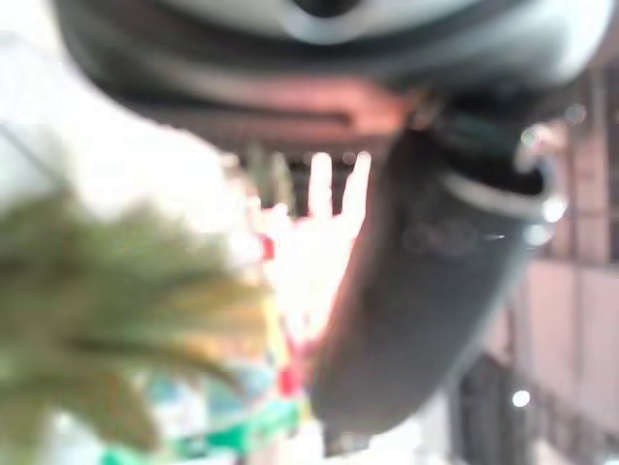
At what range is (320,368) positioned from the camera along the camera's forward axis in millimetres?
77

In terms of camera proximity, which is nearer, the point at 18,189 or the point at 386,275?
the point at 386,275

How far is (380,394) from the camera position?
0.071 m

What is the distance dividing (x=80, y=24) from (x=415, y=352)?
0.080 metres

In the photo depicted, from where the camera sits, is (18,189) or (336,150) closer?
(336,150)

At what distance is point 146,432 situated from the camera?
0.571ft

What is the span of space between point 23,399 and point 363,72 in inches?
9.13

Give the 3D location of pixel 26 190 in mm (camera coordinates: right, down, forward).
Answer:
(-270, -49, 265)

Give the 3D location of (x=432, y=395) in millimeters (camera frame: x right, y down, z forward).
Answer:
(26, 36, 69)

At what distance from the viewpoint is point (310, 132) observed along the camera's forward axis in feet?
0.221

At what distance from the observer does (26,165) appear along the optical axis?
0.272m

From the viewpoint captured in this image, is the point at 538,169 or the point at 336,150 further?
the point at 336,150

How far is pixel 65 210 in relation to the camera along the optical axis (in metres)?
0.198

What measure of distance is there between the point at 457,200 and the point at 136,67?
0.055 metres

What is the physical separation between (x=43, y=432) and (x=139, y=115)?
205 mm

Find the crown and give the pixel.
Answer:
[115, 310]

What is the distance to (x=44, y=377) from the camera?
16.3 centimetres

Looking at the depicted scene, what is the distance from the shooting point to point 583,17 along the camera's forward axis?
1.77 inches
